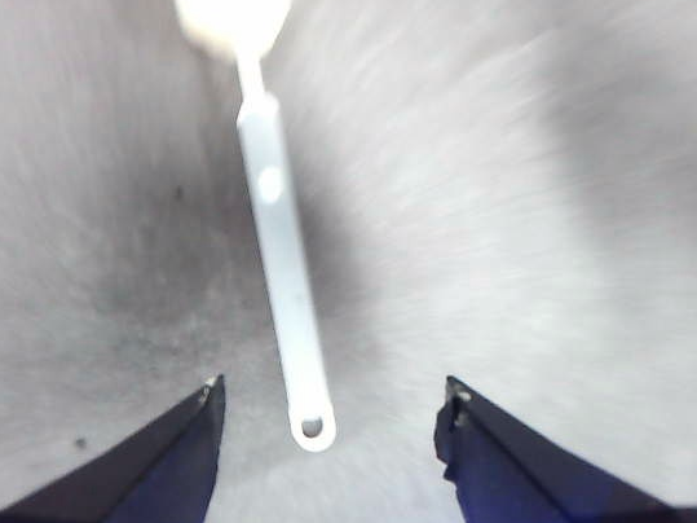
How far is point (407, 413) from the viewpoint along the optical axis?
284 mm

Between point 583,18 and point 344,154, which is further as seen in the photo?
point 583,18

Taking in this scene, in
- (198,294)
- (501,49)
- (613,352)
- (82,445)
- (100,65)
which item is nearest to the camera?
(82,445)

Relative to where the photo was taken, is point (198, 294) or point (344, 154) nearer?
point (198, 294)

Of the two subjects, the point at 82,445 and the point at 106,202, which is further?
the point at 106,202

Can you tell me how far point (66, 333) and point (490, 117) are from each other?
253mm

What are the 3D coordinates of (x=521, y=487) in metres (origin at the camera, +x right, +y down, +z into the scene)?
(0.025, 0.032, 0.084)

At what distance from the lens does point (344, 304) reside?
0.957 ft

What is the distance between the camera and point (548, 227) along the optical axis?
33.5cm

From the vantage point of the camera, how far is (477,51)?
356mm

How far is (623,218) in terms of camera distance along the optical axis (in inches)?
13.75

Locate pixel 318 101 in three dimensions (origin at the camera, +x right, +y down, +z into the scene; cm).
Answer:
(-1.6, -8.6, 32.0)

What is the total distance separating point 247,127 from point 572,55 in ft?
0.707

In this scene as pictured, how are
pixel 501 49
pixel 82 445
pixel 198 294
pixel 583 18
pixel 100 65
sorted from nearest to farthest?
pixel 82 445, pixel 198 294, pixel 100 65, pixel 501 49, pixel 583 18

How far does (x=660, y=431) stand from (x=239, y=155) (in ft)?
0.871

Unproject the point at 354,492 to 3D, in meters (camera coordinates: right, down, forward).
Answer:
(0.003, 0.106, 0.268)

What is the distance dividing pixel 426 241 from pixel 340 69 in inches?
4.23

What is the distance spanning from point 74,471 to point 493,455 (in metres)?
0.061

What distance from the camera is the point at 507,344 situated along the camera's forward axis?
1.011 ft

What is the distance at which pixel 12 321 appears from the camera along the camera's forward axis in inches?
9.95

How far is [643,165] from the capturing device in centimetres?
36.4

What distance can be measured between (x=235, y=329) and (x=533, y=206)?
18.0cm

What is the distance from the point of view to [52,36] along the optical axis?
0.965ft
